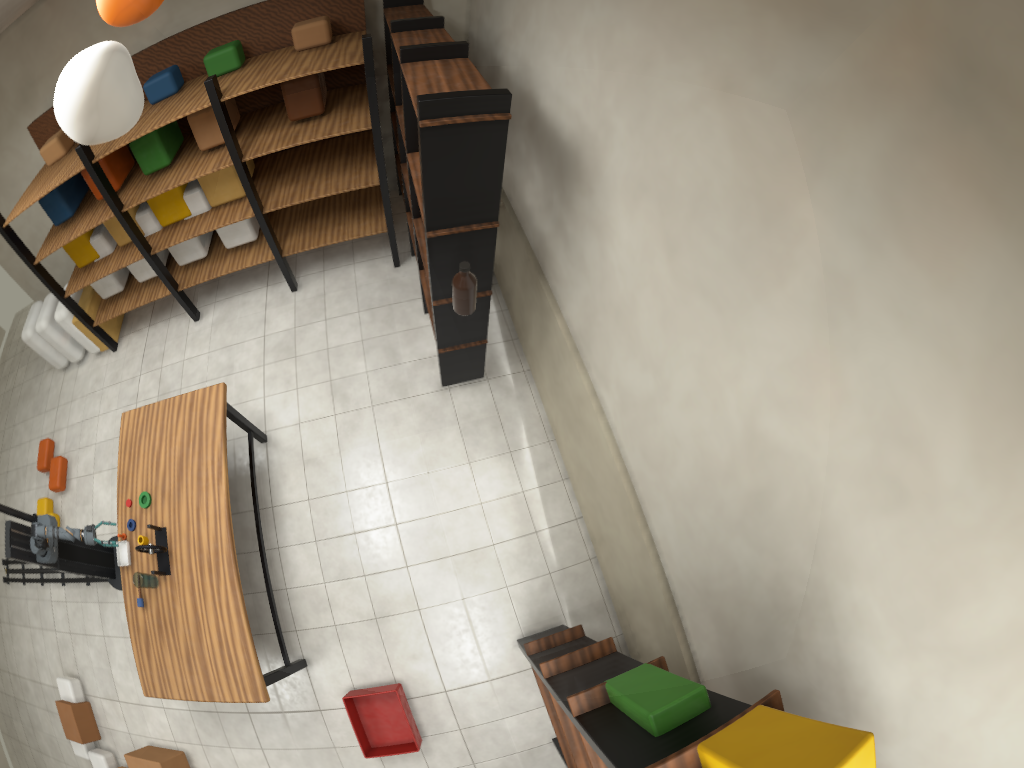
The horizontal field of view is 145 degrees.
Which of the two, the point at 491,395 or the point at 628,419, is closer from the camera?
the point at 628,419

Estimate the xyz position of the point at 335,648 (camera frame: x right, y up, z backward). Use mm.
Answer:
(-1168, -1750, -2108)

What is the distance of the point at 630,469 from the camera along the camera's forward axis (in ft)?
6.448

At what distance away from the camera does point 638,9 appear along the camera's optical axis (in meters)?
0.923

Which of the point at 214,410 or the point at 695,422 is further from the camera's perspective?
the point at 214,410

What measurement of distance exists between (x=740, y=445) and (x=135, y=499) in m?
3.094

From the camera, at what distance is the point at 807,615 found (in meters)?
0.875

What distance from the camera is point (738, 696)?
1205 millimetres

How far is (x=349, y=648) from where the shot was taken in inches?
83.63

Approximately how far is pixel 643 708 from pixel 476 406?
2435mm

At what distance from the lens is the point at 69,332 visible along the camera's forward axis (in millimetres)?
2298

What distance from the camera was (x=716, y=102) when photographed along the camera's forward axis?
33.09 inches

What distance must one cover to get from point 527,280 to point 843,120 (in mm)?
2292

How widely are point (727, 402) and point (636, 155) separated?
0.937 metres

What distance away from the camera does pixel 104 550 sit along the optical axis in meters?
1.740

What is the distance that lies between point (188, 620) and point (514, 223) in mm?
3248

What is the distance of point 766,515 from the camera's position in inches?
41.69

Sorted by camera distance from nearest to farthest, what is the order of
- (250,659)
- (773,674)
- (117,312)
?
(773,674) < (250,659) < (117,312)

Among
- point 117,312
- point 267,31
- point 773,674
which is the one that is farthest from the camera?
point 117,312

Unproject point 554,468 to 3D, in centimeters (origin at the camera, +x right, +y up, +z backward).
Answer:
(30.4, -60.4, -284.3)

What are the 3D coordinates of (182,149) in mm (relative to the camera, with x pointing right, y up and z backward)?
(-2694, 1917, -2134)

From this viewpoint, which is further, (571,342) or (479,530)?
(479,530)

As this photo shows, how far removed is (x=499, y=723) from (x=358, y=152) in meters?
4.433
